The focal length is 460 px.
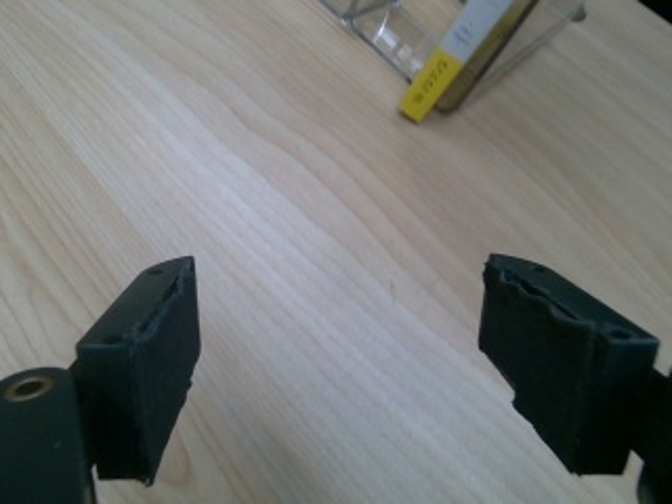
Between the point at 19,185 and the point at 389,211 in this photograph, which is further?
the point at 389,211

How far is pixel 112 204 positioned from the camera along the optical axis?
168 mm

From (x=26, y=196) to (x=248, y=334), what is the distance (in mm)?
97

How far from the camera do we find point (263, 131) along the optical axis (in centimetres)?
20.8

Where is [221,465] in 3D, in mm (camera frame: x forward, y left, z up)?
(139, 36, -66)

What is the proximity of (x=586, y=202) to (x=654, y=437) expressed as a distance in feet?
0.69

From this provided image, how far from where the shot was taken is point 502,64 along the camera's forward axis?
11.39 inches

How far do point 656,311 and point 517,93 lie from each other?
14.1 centimetres

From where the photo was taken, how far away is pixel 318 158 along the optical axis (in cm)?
21.0

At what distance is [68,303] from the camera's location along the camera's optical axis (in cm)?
14.6

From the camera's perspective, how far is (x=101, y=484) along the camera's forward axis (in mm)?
111

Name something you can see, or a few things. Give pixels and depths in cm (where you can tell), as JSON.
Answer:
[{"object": "yellow book", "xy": [456, 57], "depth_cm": 20.5}, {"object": "clear plastic organiser", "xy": [372, 26]}]

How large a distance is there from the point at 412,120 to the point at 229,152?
0.329 ft

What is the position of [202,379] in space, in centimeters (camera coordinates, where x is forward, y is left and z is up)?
(14.9, 4.4, -4.2)

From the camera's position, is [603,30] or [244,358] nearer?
[244,358]

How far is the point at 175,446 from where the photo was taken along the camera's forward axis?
137 mm

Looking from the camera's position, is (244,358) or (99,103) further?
(99,103)

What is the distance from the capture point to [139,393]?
0.213 ft
